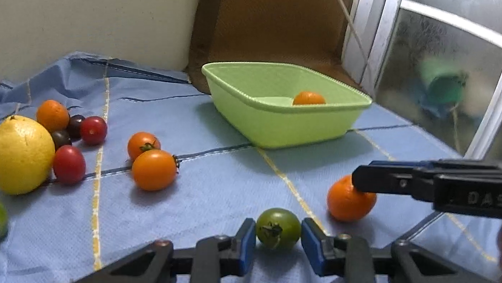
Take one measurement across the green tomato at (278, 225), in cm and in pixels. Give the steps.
Real size ≈ 2.4 cm
Edges: (278, 207), (278, 249)
Size in pixels = 249 - 207 = 42 px
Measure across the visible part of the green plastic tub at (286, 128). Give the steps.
Real size ≈ 18.7 cm
Edges: (214, 105), (370, 105)
Size in pixels = 370 - 214 = 156 px
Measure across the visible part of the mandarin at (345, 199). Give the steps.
Real size ≈ 3.5 cm
Edges: (330, 187), (366, 215)
Size in pixels = sqrt((366 - 330)^2 + (215 - 187)^2) = 46 px
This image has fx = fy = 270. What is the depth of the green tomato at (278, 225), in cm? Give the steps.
Distance = focal length * real size / size in pixels = 270 * 2.4 / 42 = 15.4 cm
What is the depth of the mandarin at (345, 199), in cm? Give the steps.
Distance = focal length * real size / size in pixels = 270 * 3.5 / 46 = 20.5 cm
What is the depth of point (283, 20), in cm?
48.6
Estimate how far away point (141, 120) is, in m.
0.27
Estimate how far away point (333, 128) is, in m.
0.30
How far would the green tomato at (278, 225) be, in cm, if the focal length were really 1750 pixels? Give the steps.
Distance = focal length * real size / size in pixels = 1750 * 2.4 / 42 = 100.0 cm
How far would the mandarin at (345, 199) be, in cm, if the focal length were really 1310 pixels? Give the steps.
Distance = focal length * real size / size in pixels = 1310 * 3.5 / 46 = 99.7 cm
